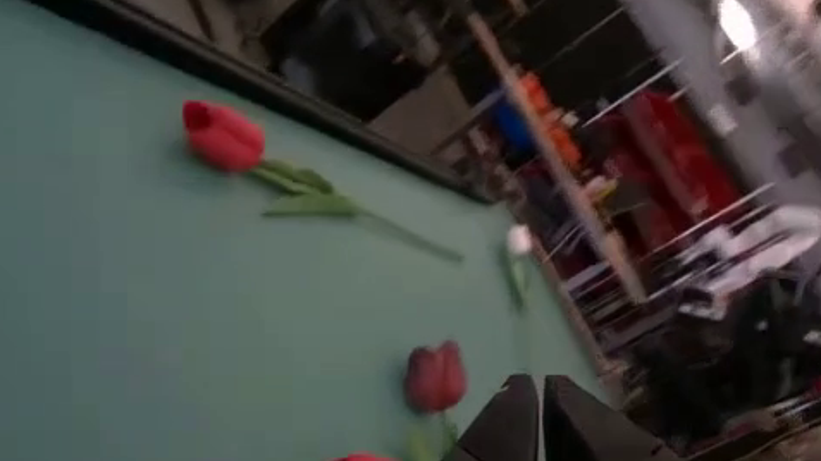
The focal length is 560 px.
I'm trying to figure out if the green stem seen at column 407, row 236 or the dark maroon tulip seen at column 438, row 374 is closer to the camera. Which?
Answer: The dark maroon tulip.
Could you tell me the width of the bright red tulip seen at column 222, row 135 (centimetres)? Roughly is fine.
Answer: About 3 centimetres.
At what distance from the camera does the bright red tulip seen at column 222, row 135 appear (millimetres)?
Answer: About 307 millimetres.
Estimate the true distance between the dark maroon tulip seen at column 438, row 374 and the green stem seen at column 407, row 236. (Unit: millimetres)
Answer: About 184 millimetres.
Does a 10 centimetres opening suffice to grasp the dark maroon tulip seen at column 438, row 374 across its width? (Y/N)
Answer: Y.
